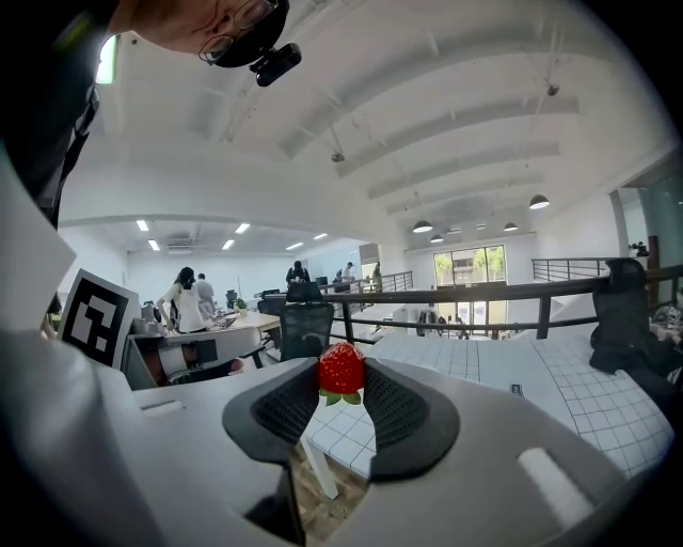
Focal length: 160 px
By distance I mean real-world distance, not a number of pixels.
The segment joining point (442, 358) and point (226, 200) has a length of 280 cm.
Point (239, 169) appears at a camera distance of 198 cm.
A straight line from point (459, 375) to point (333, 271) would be 583 cm long.
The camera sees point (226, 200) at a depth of 184 cm.
